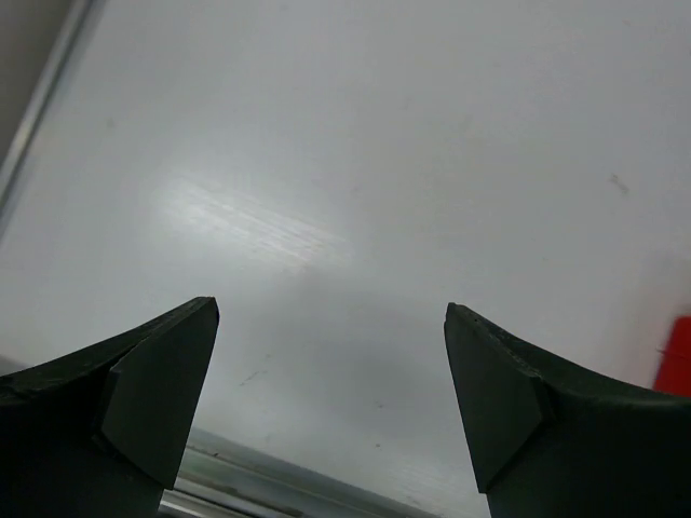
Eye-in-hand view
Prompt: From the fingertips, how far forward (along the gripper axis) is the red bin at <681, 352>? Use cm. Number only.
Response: 11.8

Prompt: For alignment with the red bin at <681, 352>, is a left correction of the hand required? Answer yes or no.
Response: no

